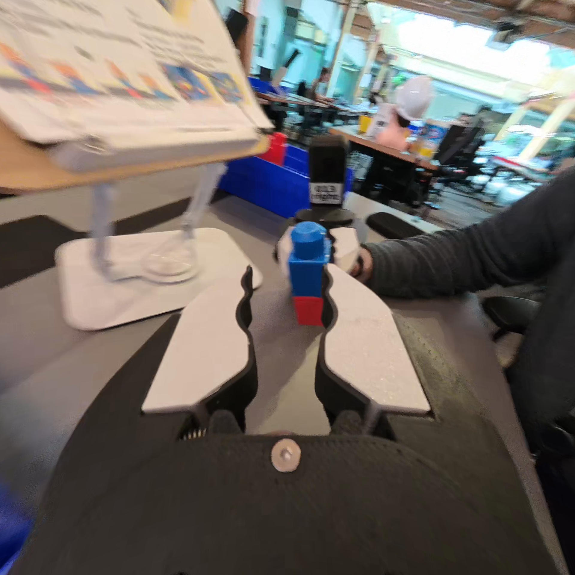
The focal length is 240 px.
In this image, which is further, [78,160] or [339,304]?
[78,160]

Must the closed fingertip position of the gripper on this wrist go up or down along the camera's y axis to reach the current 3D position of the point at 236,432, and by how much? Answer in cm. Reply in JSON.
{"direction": "down", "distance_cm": 4.4}

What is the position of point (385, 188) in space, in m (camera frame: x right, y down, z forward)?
(0.904, -0.912, 2.230)

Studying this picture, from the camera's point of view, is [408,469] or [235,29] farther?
[235,29]

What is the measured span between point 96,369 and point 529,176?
5.291 m

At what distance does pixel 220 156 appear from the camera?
26.4cm

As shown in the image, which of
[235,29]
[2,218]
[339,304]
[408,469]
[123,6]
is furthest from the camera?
[235,29]

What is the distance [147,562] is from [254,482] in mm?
18

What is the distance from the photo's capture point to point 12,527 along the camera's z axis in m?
0.135

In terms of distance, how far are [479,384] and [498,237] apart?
0.240 metres

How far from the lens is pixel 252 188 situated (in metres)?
0.533

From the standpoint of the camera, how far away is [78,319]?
247 mm

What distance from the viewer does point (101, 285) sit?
28.5 cm

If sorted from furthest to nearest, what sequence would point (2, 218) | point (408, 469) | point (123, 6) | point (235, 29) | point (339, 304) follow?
point (235, 29) → point (2, 218) → point (123, 6) → point (339, 304) → point (408, 469)

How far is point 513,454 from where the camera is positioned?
10.08 inches

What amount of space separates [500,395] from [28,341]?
53.0cm

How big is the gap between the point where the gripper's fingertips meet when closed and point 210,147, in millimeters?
169

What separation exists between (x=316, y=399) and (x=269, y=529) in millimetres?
225

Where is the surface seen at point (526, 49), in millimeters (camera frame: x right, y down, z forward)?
(4491, -4463, 4525)

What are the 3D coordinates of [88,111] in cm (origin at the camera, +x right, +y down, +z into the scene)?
(-12.8, -11.4, 15.5)

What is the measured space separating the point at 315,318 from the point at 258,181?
1.299 feet

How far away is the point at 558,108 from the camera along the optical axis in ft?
15.197

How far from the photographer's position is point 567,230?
1.080ft

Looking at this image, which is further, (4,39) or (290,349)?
(290,349)

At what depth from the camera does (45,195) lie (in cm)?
39.2

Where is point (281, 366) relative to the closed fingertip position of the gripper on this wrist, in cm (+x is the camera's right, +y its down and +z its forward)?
(-0.7, 9.8, 12.5)

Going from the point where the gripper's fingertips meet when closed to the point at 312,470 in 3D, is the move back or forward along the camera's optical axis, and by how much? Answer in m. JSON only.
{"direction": "back", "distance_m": 0.096}
